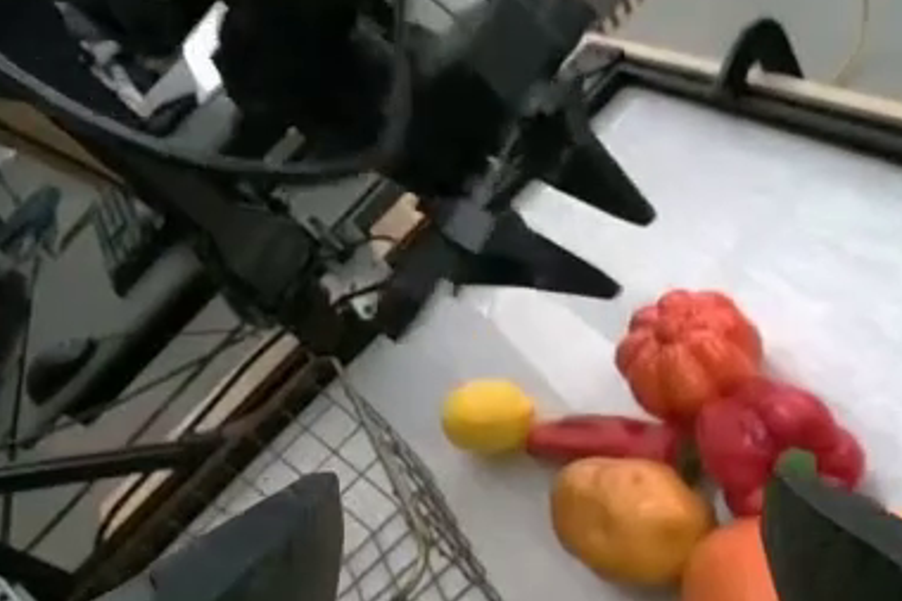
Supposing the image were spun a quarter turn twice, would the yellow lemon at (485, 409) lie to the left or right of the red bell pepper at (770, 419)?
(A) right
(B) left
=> A
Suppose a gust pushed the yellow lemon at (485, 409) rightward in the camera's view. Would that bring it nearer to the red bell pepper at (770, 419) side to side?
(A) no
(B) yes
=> B
